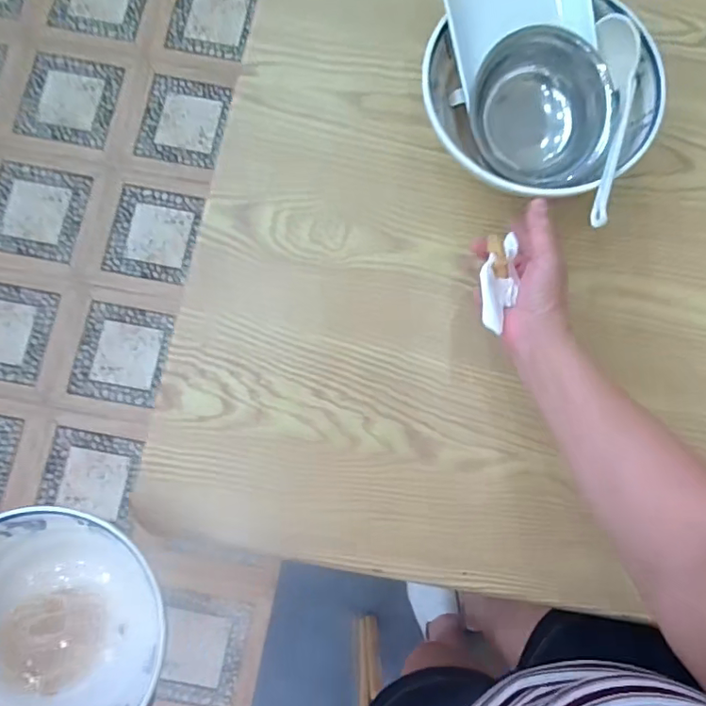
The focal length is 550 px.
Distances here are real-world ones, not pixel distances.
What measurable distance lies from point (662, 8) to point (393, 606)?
43.59 inches

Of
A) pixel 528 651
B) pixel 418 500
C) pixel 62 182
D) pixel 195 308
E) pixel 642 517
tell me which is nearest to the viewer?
pixel 642 517

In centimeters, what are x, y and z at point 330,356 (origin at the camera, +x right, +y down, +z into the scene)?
(-2.1, 0.5, 54.6)

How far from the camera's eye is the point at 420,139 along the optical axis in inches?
22.64

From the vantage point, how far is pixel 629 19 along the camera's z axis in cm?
48.3

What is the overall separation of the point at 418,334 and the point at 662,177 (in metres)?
0.312

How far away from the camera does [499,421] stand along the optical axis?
0.519 m

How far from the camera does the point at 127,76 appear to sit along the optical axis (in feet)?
4.679

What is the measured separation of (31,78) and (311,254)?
50.16 inches

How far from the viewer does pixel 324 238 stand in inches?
22.21

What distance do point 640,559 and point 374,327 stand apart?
31.3 centimetres

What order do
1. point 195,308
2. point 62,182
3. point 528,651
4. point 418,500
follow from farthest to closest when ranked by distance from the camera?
point 62,182, point 528,651, point 195,308, point 418,500

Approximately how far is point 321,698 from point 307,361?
96.5 cm

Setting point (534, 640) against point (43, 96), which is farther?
point (43, 96)

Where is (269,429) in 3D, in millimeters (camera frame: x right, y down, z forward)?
(-79, 74, 532)

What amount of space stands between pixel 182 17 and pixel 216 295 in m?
1.216

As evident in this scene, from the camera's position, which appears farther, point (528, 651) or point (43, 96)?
point (43, 96)

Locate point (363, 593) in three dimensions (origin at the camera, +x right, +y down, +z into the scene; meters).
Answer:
(0.025, 0.528, 1.176)

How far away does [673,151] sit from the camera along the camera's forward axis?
0.567 metres

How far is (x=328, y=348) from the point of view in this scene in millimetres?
547

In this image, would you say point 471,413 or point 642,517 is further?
point 471,413

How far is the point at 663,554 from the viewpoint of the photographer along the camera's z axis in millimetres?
313

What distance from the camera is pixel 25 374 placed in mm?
1308
